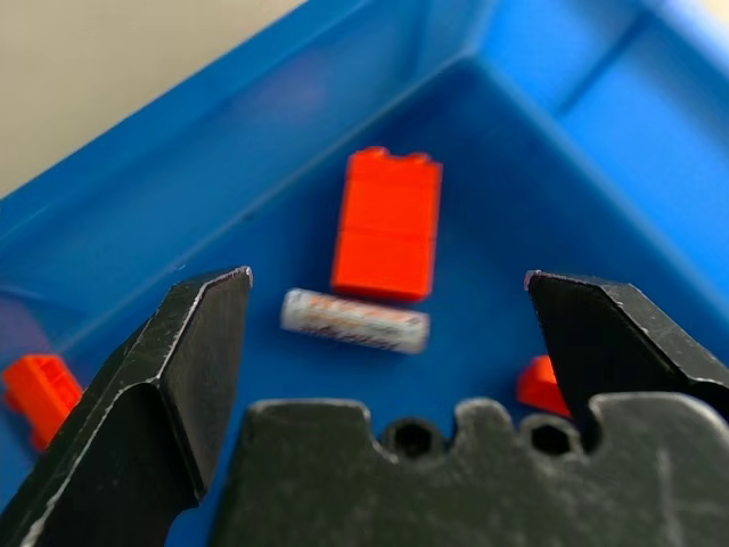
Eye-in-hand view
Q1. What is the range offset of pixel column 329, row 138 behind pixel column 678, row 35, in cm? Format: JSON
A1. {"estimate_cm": 5.3}

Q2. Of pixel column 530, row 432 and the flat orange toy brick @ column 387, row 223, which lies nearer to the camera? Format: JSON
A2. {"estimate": "pixel column 530, row 432"}

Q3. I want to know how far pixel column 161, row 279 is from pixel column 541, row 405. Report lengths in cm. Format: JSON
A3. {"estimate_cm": 15.3}

